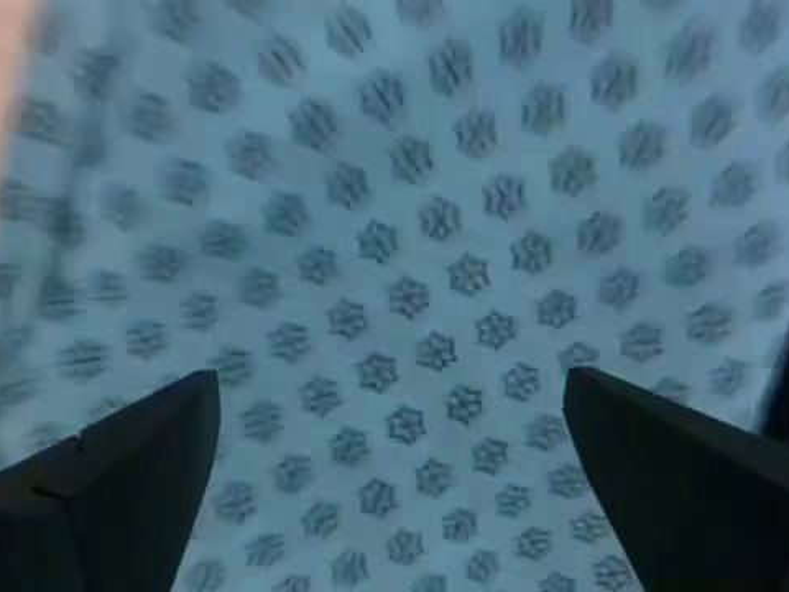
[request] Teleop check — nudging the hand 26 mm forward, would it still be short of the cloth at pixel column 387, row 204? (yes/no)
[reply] Yes.
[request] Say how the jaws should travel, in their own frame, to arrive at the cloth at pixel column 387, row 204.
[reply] 1 mm to the right, 31 mm up, 37 mm forward.
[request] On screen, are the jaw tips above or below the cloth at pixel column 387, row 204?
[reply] Below.
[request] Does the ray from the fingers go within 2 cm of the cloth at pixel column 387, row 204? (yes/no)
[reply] No.
